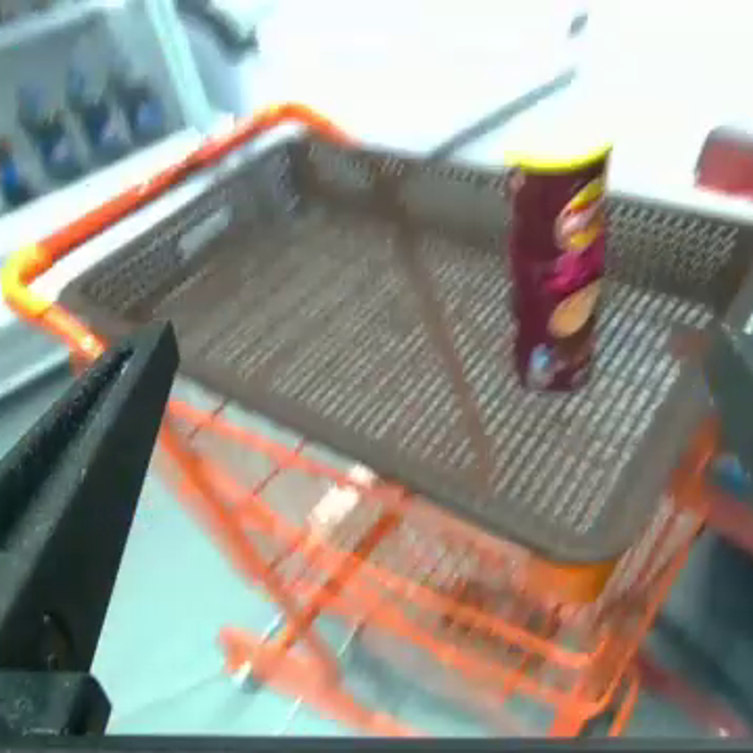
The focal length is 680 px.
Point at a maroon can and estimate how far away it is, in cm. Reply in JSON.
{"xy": [557, 187], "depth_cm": 40.4}
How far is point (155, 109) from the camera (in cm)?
188.2
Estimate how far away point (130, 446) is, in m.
0.103
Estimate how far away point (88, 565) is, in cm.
8.9
